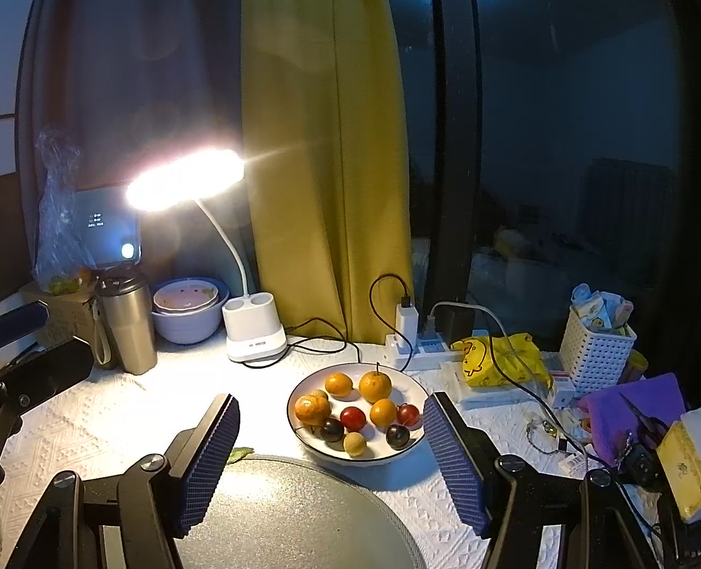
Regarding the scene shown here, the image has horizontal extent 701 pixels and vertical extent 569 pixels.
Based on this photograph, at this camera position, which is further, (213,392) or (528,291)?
(528,291)

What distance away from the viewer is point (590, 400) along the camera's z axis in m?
0.341

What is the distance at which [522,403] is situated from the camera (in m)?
0.408

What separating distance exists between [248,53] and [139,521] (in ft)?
1.719

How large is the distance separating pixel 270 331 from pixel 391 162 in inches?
13.33

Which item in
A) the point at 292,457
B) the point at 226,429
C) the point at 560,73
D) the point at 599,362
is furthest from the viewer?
the point at 560,73

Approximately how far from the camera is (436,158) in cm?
50.1

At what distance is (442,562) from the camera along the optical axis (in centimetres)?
20.8

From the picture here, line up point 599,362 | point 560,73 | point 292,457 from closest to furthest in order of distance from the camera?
point 292,457 < point 599,362 < point 560,73

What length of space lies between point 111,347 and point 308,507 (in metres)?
0.395

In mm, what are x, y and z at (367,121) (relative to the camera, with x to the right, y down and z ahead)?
(25, -221, 409)

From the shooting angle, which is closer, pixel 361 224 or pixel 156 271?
pixel 361 224

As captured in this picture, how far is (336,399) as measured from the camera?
42.5cm

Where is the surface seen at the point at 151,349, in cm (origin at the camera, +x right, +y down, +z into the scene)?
(-32.0, 10.0, 45.4)

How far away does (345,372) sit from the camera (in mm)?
457

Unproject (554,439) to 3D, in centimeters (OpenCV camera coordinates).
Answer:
(27.1, 19.4, 33.4)

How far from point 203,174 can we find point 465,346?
42.2 centimetres

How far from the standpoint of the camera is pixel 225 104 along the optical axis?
0.437m

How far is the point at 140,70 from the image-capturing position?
424mm

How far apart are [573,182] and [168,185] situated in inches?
25.79

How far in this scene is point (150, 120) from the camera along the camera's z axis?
1.538ft

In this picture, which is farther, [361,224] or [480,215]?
[480,215]

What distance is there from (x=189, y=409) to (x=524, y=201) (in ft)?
2.068
